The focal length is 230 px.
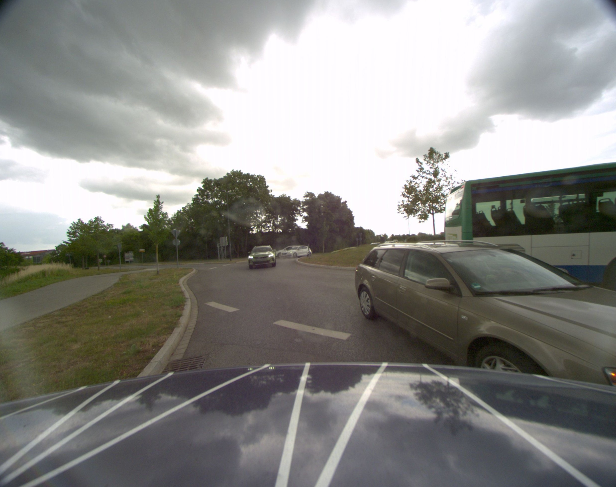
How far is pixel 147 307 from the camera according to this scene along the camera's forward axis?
6.49 m

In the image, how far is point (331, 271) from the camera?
1193cm

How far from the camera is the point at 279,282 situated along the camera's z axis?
9765 millimetres

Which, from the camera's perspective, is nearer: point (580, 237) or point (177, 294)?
point (580, 237)

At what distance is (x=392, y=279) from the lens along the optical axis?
414 cm

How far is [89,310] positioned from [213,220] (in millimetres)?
39424

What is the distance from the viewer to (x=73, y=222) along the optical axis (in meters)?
28.6

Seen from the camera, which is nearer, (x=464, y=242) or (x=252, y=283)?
(x=464, y=242)

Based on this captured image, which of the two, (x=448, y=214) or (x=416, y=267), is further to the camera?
(x=448, y=214)

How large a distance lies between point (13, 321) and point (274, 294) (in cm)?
664

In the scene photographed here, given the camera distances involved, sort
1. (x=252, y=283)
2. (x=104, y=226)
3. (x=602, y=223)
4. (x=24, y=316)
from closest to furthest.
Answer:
1. (x=602, y=223)
2. (x=24, y=316)
3. (x=252, y=283)
4. (x=104, y=226)

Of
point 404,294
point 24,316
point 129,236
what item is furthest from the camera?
point 129,236

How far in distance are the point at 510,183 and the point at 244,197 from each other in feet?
124

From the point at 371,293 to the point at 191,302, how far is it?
6080 millimetres

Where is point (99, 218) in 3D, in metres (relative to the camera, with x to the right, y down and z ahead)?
(-23.66, -2.82, 25.95)

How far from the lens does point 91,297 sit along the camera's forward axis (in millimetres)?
8628

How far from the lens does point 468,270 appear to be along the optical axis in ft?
10.8

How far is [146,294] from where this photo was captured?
854cm

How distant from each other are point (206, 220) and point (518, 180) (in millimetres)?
42602

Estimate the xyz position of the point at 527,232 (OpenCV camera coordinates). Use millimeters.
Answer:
(5270, -259, 5496)

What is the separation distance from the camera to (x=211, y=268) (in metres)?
19.3

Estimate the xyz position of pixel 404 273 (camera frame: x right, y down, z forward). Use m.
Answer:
(1.38, 0.44, 3.25)

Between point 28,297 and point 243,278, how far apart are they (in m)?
8.97
